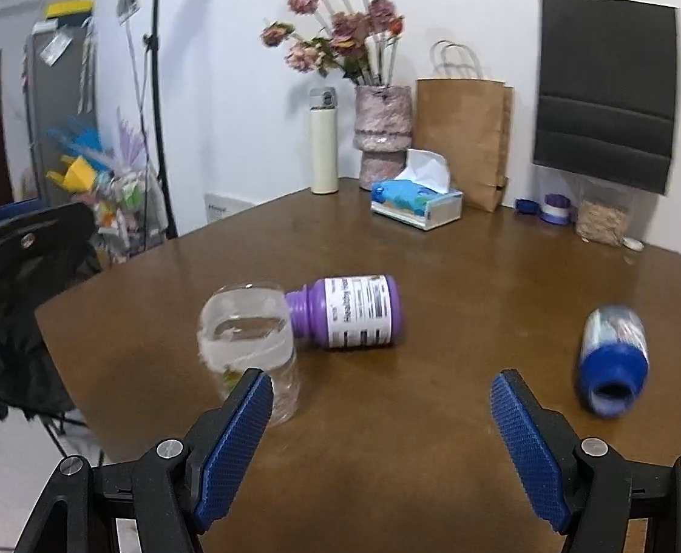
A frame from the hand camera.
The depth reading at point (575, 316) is 36.9 cm.
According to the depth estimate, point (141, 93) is 157.8 cm from the camera.
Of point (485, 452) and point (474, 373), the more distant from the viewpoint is point (474, 373).
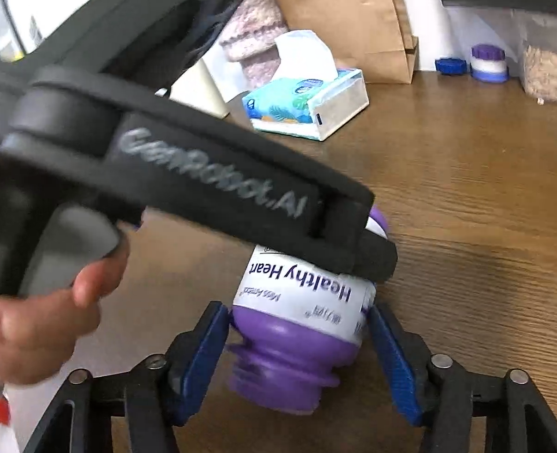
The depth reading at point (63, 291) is 6.7 cm.
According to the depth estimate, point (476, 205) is 16.8 cm from the camera.
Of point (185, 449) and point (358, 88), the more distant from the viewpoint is point (358, 88).
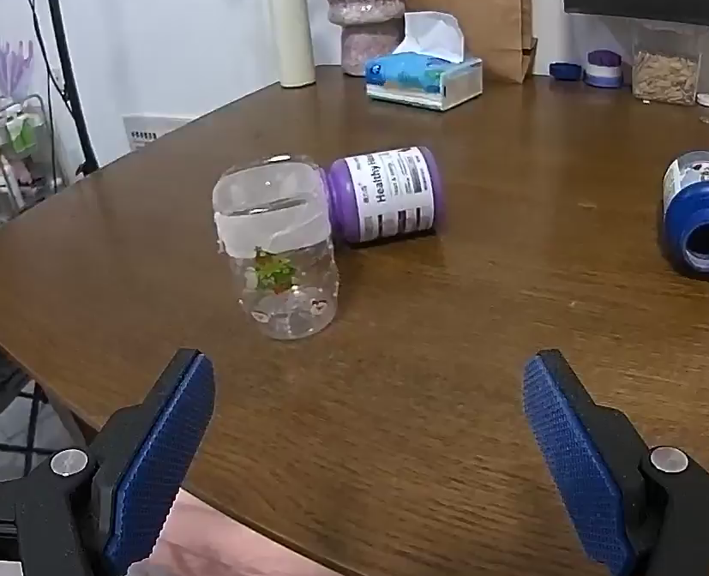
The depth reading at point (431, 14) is 62.6 cm.
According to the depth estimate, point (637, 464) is 7.6 cm from the camera.
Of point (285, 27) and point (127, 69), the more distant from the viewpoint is point (127, 69).
